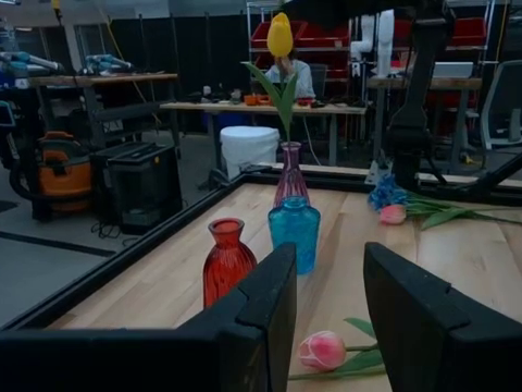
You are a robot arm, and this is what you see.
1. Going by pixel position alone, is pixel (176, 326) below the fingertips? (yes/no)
Yes.
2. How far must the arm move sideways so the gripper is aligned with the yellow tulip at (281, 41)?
Estimate: 37 mm left.
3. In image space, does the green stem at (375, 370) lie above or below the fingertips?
The green stem at (375, 370) appears below the fingertips in the picture.
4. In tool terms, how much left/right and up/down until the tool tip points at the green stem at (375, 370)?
Shift it 60 mm right and 211 mm down.
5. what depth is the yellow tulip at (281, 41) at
That's 443 mm.
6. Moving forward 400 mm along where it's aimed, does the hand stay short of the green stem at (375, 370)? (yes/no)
no
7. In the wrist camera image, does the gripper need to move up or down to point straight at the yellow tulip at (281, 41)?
Move up in the image.
